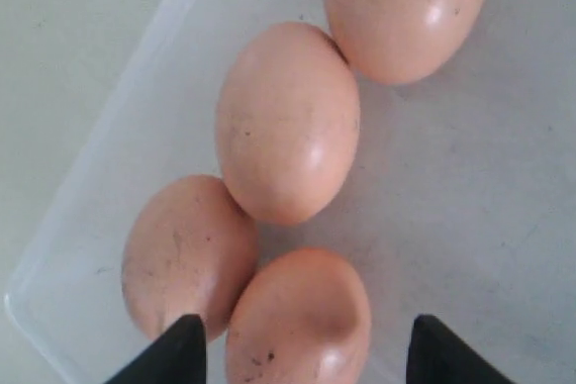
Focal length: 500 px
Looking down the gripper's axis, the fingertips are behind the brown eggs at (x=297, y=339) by 1.1 centimetres.
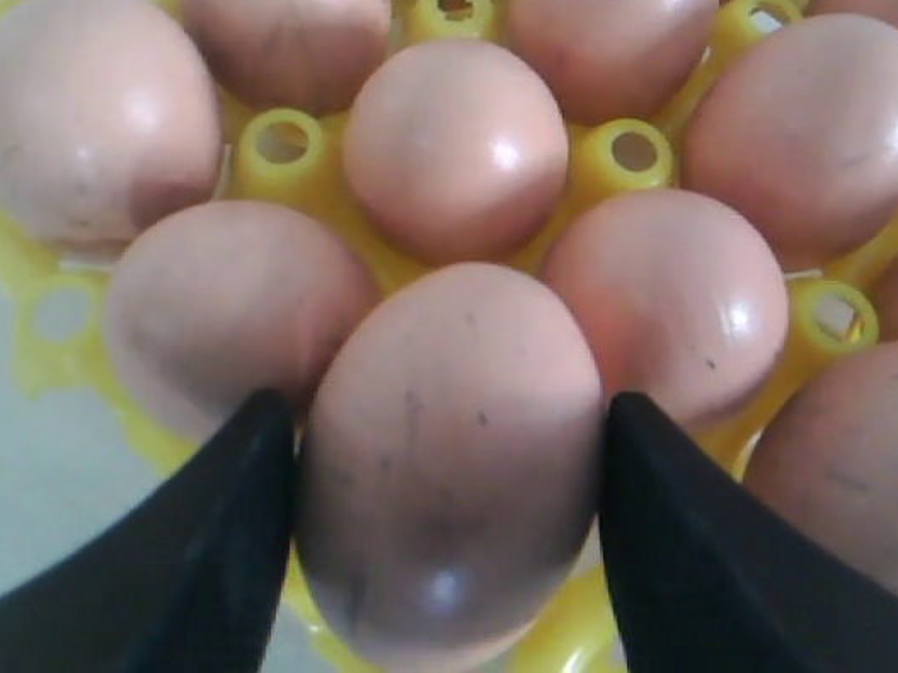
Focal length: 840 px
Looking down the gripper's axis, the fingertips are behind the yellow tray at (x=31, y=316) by 3.3 centimetres.
